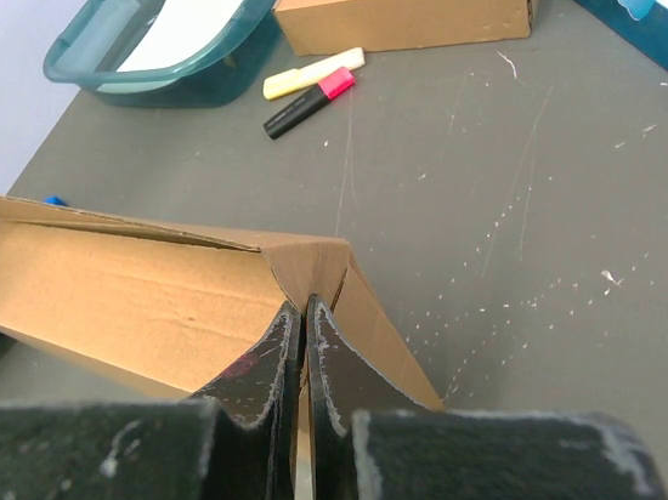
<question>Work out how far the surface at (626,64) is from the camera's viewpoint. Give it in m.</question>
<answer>0.378</answer>
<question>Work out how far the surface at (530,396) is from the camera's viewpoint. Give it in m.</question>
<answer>0.295</answer>
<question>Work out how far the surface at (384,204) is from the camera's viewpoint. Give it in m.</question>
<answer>0.406</answer>
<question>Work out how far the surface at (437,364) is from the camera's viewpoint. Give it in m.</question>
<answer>0.326</answer>
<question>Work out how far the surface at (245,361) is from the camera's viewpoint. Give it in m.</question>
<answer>0.096</answer>
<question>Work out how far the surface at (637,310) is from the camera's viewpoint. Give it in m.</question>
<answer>0.294</answer>
